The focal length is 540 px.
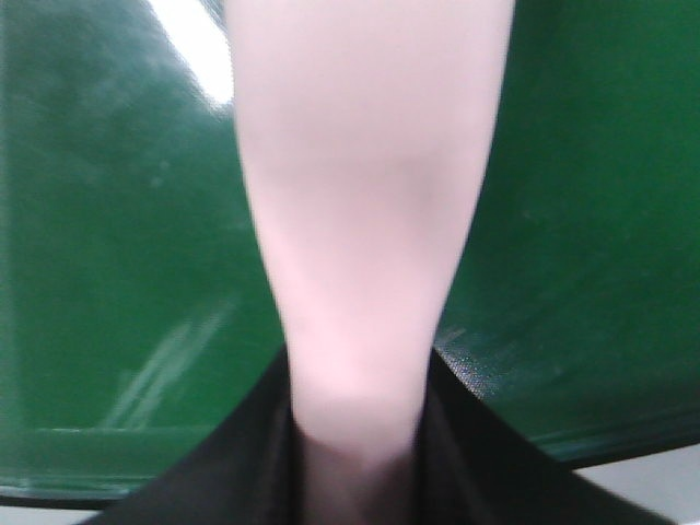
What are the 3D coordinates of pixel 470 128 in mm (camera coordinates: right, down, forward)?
(19, -19, 87)

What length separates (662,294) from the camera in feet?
0.65

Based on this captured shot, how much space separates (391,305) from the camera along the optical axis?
0.276 feet

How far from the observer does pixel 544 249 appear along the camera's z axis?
196mm

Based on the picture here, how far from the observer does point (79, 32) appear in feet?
0.59

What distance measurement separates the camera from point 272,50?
7.6 centimetres

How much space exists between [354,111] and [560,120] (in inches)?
5.08

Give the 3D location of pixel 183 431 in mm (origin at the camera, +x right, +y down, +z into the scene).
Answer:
(-70, 78, 226)

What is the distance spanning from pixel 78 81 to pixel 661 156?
20.0 cm

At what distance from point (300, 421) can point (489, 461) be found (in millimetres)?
42

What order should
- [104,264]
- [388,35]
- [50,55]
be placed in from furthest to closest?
[104,264] > [50,55] > [388,35]

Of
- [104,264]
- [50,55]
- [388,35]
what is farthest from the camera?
[104,264]

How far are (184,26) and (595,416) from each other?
0.21 metres

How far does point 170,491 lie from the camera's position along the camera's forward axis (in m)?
0.07

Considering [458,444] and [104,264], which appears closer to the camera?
[458,444]

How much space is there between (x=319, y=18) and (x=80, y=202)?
161mm

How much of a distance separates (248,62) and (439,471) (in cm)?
6.7

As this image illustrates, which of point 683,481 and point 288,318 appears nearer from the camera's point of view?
point 288,318

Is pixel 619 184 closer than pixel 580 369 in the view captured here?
Yes

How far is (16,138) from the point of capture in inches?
7.69

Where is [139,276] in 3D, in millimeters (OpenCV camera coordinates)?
(-82, 12, 208)

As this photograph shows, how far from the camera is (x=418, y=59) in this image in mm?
75

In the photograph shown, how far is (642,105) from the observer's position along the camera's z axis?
0.18 m
